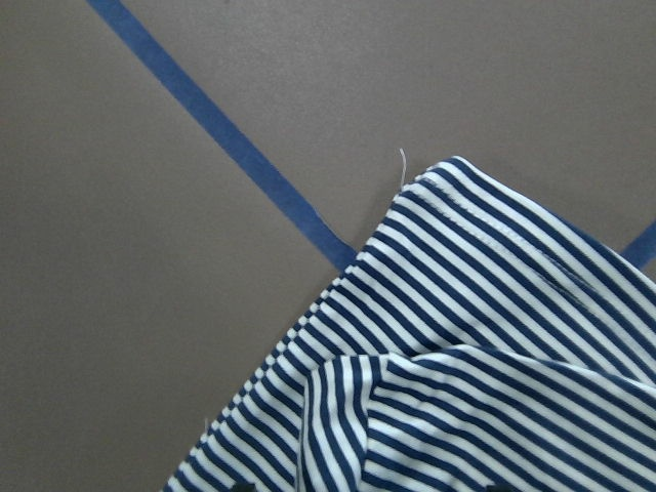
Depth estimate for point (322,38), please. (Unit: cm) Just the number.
19.0
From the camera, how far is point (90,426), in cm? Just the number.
17.7
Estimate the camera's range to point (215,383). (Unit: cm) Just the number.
17.8
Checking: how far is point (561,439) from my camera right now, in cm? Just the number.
16.6
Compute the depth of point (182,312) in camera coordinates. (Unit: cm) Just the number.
18.1
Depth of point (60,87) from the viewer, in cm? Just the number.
19.0
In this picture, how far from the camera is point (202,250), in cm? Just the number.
18.3
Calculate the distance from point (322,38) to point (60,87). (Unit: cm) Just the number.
10.7
